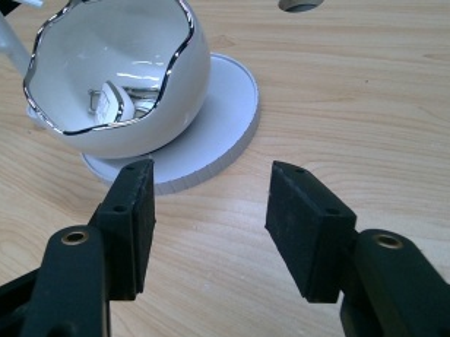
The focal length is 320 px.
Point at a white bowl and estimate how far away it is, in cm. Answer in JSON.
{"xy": [117, 78], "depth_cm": 28.1}
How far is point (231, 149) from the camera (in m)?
0.240
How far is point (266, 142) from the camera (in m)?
0.251
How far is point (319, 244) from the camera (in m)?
0.075
